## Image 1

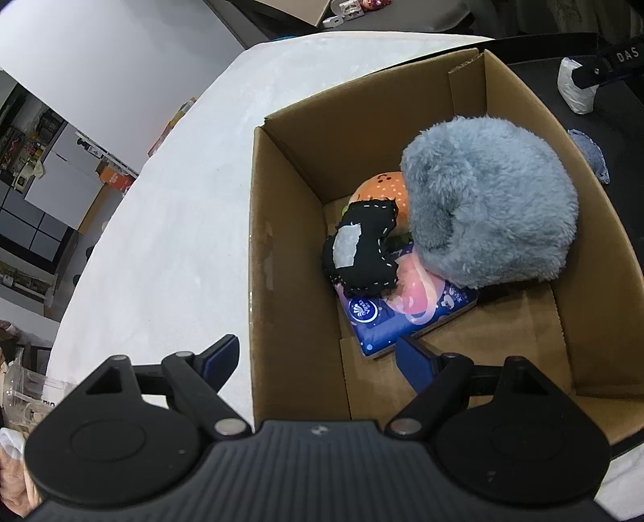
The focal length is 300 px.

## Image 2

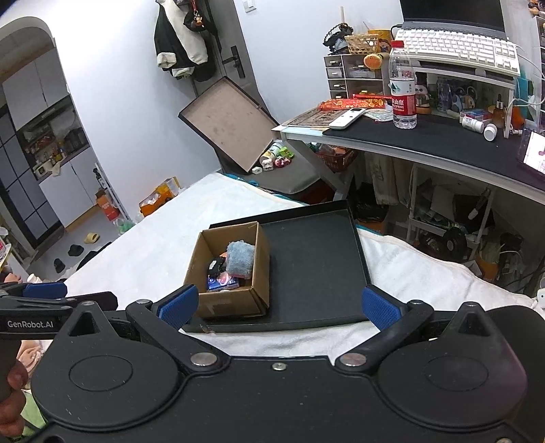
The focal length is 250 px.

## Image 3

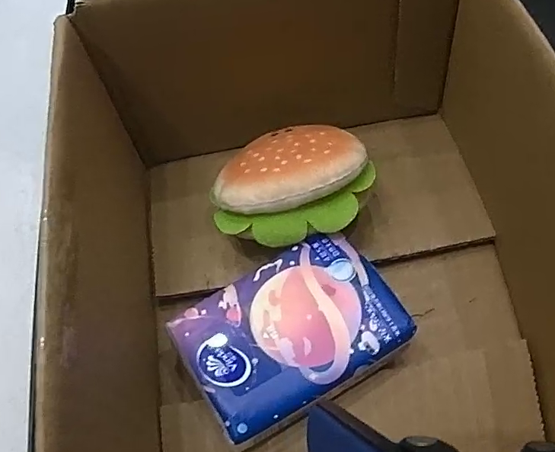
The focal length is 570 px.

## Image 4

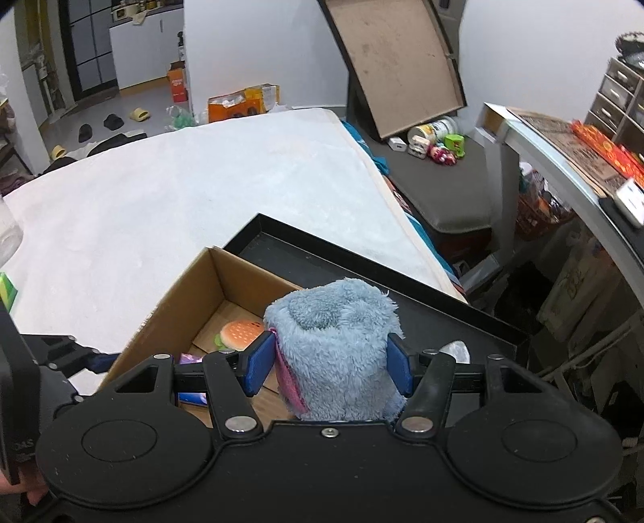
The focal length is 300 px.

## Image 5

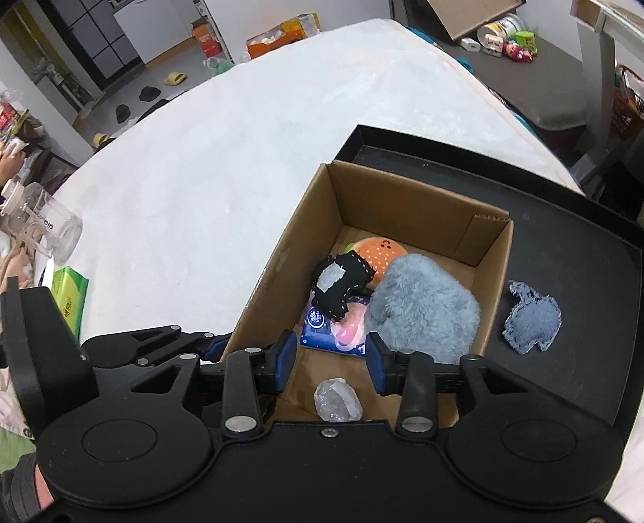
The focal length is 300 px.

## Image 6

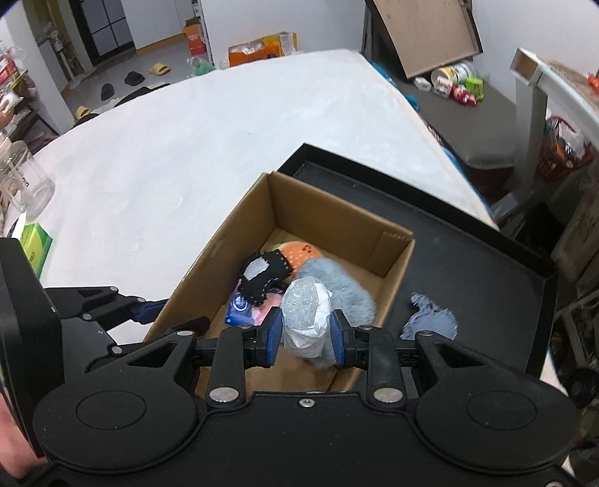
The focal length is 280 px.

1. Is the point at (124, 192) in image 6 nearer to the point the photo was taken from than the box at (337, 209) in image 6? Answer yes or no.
no
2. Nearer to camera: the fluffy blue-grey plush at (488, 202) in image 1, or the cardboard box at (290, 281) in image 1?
fluffy blue-grey plush
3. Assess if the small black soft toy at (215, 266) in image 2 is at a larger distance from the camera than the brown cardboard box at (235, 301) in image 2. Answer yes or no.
yes
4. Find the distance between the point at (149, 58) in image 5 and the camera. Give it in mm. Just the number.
1722
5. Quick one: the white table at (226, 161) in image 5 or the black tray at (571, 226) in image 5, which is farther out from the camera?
white table
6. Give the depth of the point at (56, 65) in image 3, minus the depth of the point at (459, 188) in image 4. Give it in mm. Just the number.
-441
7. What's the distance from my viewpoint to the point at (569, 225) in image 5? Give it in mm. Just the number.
254
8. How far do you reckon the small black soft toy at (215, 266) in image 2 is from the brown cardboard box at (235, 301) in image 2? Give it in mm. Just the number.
132
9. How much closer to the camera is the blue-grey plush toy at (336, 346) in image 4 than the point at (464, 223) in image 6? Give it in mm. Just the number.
196
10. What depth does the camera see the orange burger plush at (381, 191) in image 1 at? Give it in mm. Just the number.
177
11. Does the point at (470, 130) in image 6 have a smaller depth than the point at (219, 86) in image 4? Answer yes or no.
yes
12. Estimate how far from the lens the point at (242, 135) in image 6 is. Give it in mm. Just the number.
430
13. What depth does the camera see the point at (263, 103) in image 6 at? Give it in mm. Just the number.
475
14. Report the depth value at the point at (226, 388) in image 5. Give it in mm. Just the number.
71
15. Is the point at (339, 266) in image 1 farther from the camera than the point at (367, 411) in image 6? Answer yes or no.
yes
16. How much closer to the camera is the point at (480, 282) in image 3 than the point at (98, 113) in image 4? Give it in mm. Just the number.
1410
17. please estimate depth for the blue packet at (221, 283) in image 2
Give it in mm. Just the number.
535
